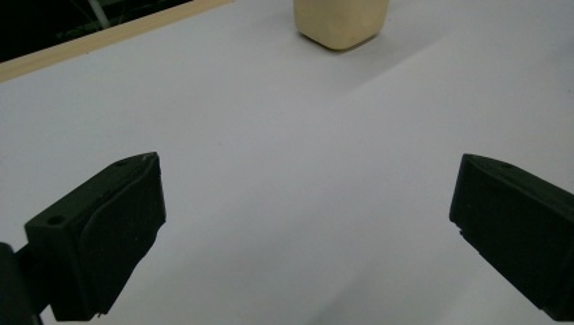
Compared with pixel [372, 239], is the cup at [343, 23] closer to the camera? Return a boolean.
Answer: False
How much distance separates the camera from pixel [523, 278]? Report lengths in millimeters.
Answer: 70 millimeters
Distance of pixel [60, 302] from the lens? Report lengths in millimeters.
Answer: 61 millimeters
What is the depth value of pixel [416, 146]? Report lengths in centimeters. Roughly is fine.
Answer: 22 centimeters
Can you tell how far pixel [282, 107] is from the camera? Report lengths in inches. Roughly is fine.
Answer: 10 inches
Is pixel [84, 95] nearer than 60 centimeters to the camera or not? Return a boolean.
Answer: True
